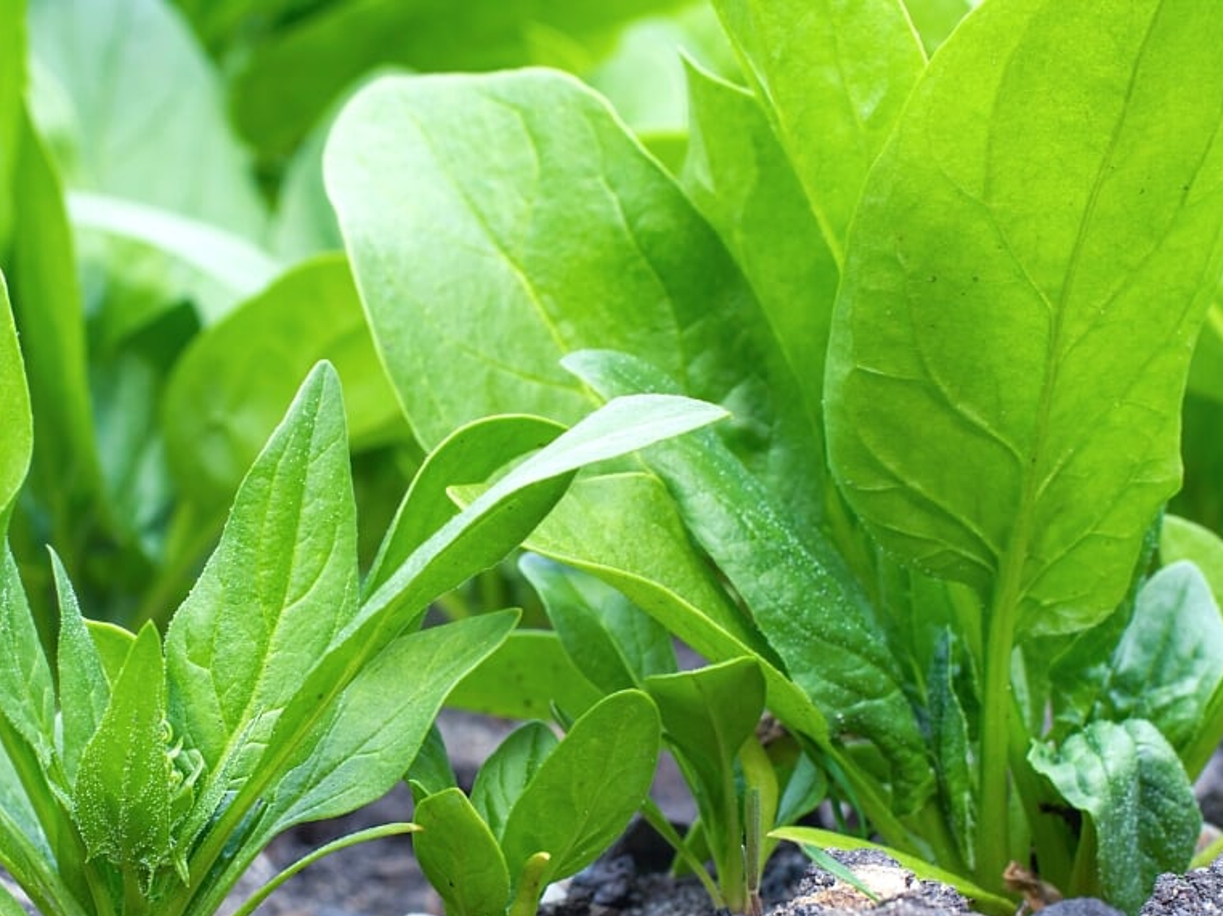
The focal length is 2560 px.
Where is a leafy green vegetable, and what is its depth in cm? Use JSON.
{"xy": [199, 690], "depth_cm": 38.7}
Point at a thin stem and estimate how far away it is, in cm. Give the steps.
Position in the image: (995, 745)
Endpoints: (989, 884), (1003, 584)
Apparent span = sqrt((1003 - 989)^2 + (884 - 584)^2) = 300 px
Physical span ≈ 4.8 cm
Distance from the camera = focal length * physical span / apparent span = 2560 * 4.8 / 300 = 41.0 cm
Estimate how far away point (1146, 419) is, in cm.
38.9
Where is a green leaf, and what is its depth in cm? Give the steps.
Position in the image: (530, 252)
Endpoints: (329, 145), (769, 398)
Apparent span = sqrt((769 - 329)^2 + (398 - 145)^2) = 508 px
Physical span ≈ 8.8 cm
Distance from the camera = focal length * physical span / apparent span = 2560 * 8.8 / 508 = 44.3 cm
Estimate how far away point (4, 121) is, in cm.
56.0
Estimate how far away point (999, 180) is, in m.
0.368
